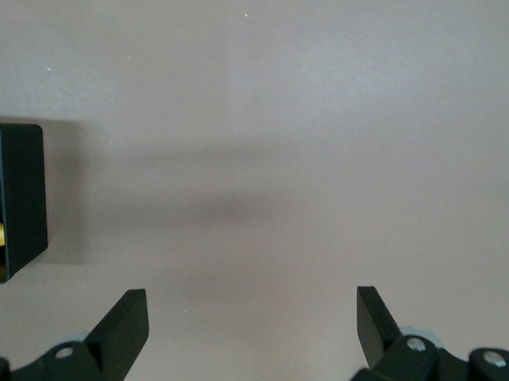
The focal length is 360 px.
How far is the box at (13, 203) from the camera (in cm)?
54.7
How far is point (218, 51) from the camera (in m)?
0.565
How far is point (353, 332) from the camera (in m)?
0.633
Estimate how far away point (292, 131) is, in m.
0.581
